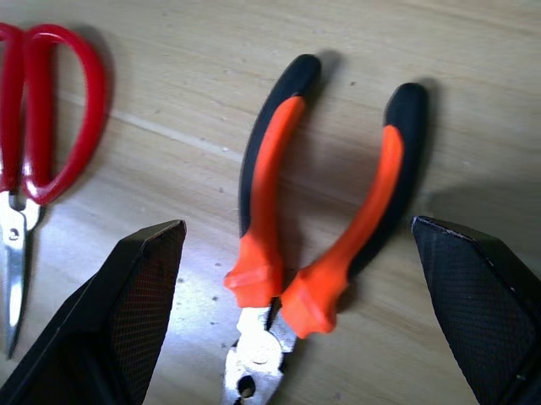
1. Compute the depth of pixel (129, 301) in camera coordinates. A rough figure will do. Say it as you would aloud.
Six centimetres
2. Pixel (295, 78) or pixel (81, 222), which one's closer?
Pixel (295, 78)
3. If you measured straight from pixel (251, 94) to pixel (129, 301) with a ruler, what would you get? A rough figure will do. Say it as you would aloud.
Ten centimetres
